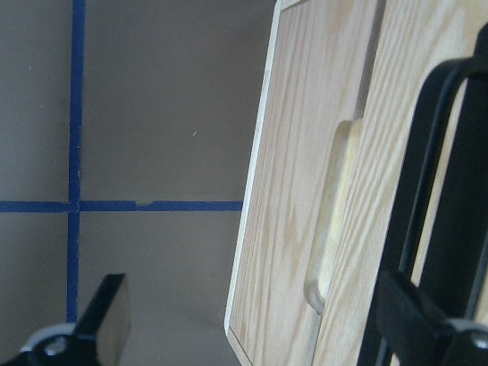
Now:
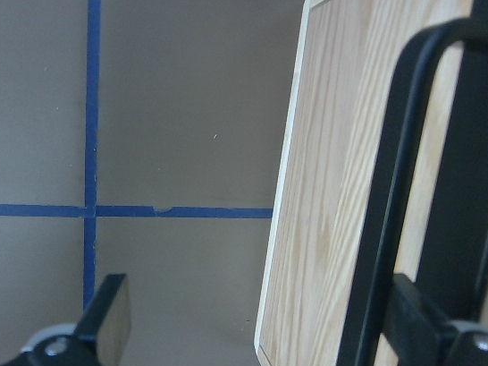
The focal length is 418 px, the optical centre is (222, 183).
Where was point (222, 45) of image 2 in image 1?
[197, 46]
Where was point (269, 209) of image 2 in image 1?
[241, 202]
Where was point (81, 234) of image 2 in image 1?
[65, 229]
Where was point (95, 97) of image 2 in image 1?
[76, 97]
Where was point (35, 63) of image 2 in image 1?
[16, 64]
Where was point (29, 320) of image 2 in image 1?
[16, 313]
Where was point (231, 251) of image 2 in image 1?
[209, 240]
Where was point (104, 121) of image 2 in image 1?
[85, 119]
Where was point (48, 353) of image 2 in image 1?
on the gripper
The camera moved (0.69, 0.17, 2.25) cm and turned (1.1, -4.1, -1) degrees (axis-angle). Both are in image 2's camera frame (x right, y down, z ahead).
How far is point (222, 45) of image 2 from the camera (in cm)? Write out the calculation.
Match in image 1: (197, 46)
Lens distortion: small
Without the rotation = (197, 46) rotated by (-1.1, 4.1, 1) degrees = (229, 55)
Disparity in y = 55 - 45 = 10 px
Pixels from centre = 55 - 183 = -128 px
Depth = (focal length * move down - pixels from centre * move ahead) / disparity = (418 * 0.17 - (-128) * 2.25) / 10 = (71.06 - (-288)) / 10 = 359.06 / 10 = 35.9 cm
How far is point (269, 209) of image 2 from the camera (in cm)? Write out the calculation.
Match in image 1: (241, 202)
Lens distortion: small
Without the rotation = (241, 202) rotated by (-1.1, 4.1, 1) degrees = (271, 211)
Disparity in x = 271 - 269 = 2 px, too small to triangulate
Estimated depth ~ 39.0 cm
